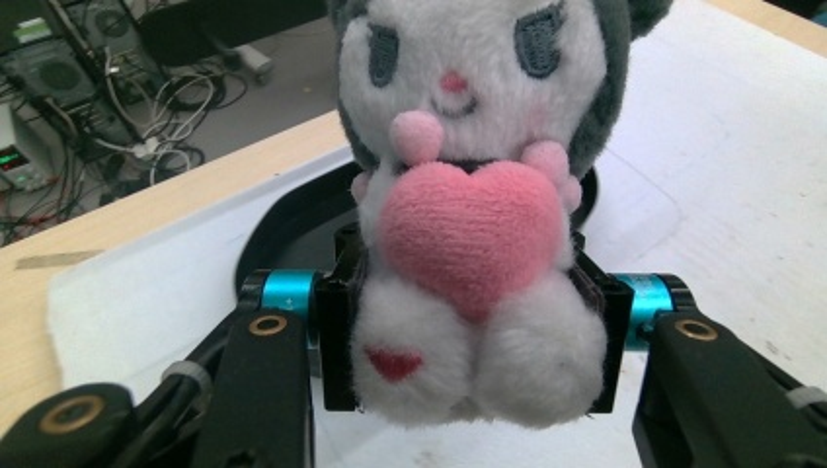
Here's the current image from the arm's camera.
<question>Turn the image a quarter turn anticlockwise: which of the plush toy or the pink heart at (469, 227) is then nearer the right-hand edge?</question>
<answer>The pink heart</answer>
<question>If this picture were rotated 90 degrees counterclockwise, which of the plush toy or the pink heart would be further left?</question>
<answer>The plush toy</answer>
